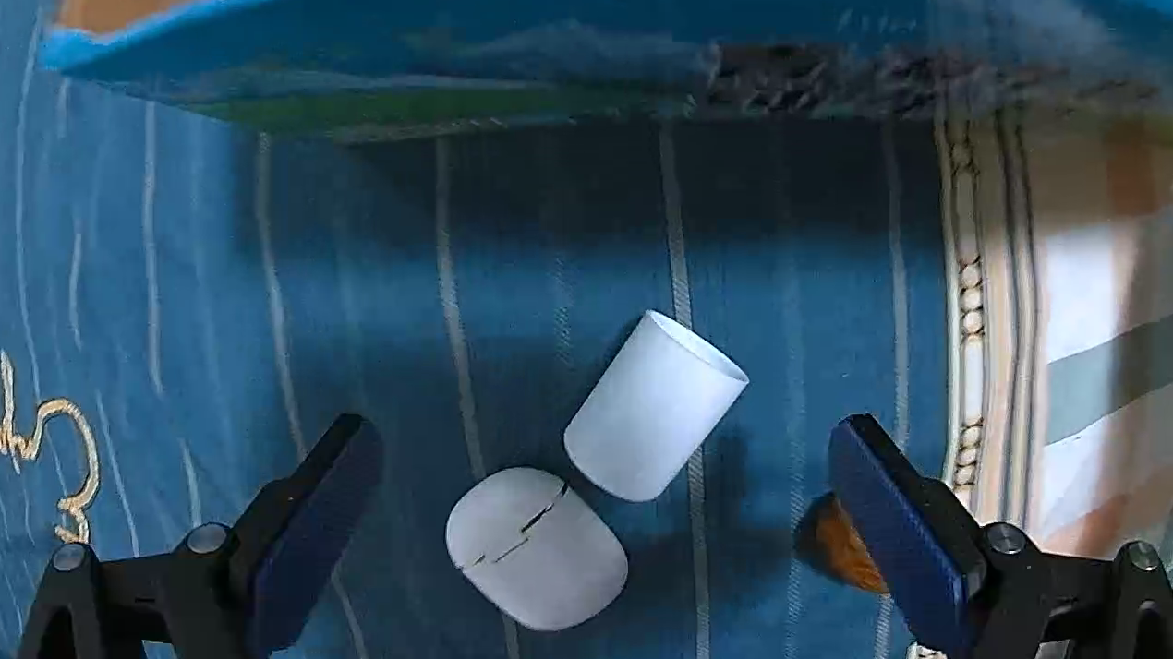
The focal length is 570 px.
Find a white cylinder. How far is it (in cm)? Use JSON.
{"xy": [653, 409], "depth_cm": 14.5}
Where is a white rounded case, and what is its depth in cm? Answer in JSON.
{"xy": [538, 546], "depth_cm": 15.6}
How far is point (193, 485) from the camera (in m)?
0.196
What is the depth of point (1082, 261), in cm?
15.2
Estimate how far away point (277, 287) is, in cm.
18.9
